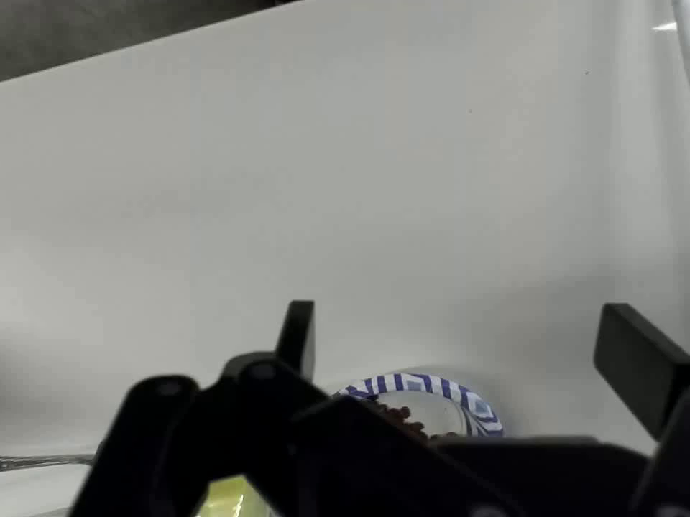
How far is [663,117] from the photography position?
30.5 centimetres

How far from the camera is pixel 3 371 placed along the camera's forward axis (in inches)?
15.69

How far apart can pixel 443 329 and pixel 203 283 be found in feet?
0.557

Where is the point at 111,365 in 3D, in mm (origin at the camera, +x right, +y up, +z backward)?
(-173, -79, -393)

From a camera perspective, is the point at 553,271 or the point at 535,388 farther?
the point at 535,388

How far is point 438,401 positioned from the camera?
0.381 meters

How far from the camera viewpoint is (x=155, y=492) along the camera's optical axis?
0.269 ft

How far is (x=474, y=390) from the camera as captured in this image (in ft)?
1.272

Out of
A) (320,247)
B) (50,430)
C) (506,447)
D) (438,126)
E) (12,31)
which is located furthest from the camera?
(12,31)

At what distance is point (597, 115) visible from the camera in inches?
12.06

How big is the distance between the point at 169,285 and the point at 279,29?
7.18 inches

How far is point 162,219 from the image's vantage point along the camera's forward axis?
342mm

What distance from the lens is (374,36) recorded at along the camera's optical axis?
0.292 m

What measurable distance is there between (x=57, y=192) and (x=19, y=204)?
0.089 ft

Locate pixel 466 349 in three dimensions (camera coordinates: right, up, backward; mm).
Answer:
(87, -65, -376)

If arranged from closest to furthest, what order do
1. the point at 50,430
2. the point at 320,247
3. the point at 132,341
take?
the point at 320,247 < the point at 132,341 < the point at 50,430

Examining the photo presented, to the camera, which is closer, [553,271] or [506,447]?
[506,447]

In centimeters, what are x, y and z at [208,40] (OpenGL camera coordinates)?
(-7.6, 12.2, -29.6)

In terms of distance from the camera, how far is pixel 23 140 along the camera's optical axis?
32.3 centimetres

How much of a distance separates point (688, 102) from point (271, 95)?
24.1 cm

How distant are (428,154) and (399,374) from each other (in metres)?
0.156

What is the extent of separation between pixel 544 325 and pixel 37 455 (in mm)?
411

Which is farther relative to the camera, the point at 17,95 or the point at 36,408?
the point at 36,408
